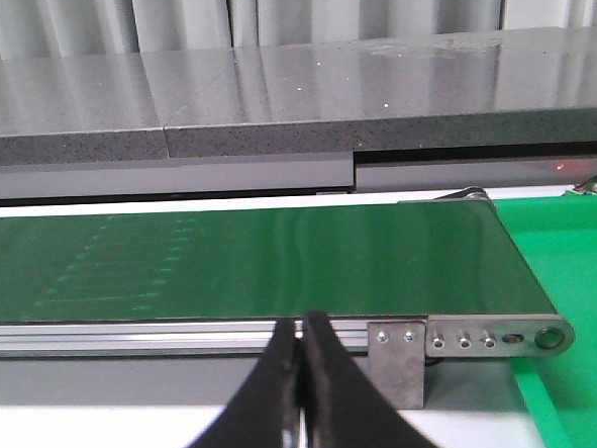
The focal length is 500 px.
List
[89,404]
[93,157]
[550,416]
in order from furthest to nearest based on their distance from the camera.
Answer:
[93,157], [89,404], [550,416]

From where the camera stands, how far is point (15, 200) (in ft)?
2.14

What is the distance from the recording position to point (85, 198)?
64.6cm

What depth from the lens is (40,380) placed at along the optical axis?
36.9 centimetres

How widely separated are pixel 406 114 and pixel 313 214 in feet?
0.73

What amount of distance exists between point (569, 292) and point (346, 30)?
86.6 cm

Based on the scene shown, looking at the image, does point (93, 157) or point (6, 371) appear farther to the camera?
point (93, 157)

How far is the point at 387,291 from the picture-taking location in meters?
0.32

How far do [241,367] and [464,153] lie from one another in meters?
0.39

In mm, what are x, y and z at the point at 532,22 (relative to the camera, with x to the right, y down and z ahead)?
(498, -428, 1064)

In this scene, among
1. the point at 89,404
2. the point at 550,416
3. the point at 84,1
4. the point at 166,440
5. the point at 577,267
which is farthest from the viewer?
the point at 84,1

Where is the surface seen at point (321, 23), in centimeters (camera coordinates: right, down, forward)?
(5.3, -45.2, 112.4)

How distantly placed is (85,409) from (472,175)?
47.6cm

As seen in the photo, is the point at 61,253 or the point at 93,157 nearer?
the point at 61,253

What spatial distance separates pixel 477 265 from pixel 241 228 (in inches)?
7.18

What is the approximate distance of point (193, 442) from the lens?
0.07 meters

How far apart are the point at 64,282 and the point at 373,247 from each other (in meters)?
0.22

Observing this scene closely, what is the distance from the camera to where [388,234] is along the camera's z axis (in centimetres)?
38.3

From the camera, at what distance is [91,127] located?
602 mm

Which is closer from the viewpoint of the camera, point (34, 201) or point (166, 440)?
point (166, 440)

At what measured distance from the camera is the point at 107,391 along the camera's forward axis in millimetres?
355

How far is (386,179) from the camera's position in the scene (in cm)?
61.2

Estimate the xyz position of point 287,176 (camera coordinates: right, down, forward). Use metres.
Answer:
(-0.014, -0.059, 0.615)
